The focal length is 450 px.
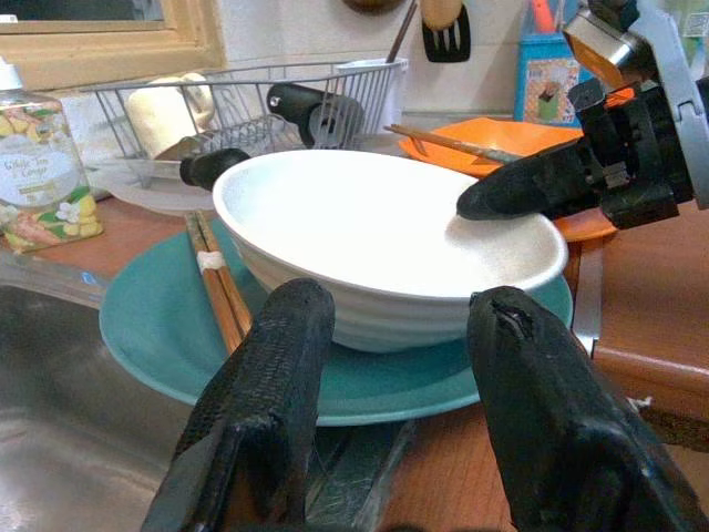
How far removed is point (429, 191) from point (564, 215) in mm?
90

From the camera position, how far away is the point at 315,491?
6.52 inches

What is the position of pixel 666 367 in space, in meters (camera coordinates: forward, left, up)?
(0.229, -0.160, -0.053)

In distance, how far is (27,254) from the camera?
0.372 m

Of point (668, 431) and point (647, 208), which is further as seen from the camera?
point (668, 431)

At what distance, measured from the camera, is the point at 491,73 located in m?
0.721

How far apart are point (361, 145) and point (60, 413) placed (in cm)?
46.9

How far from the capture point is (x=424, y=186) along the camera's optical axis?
0.969ft

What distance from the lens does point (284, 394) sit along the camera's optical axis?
6.2 cm

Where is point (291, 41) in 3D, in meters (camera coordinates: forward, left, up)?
(0.830, 0.121, 0.418)

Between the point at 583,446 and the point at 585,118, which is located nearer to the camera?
the point at 583,446

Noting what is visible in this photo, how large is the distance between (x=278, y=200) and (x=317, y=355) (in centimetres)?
20.3

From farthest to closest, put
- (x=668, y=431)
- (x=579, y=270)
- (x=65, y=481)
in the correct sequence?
(x=65, y=481)
(x=579, y=270)
(x=668, y=431)

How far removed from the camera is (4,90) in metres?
0.360

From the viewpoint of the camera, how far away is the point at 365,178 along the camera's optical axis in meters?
0.301

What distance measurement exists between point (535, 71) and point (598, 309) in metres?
0.428

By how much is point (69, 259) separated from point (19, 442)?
164 millimetres

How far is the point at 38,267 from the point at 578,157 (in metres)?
0.390

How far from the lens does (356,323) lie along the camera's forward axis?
0.184 metres

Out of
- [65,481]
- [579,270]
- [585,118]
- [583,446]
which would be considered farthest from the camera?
[65,481]

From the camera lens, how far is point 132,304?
0.715ft

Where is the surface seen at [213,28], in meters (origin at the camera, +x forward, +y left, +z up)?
(0.700, 0.226, 0.374)

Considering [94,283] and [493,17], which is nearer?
[94,283]
